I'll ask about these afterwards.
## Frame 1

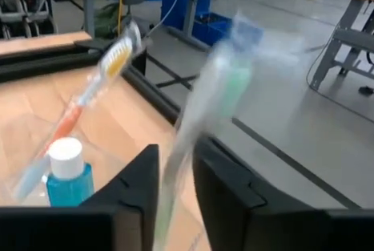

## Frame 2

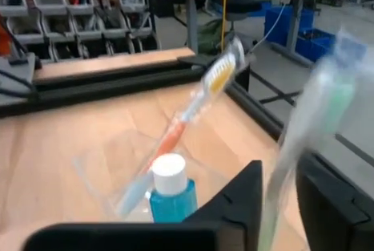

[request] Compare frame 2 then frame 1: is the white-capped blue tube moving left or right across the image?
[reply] Left
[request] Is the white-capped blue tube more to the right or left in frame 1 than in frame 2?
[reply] Left
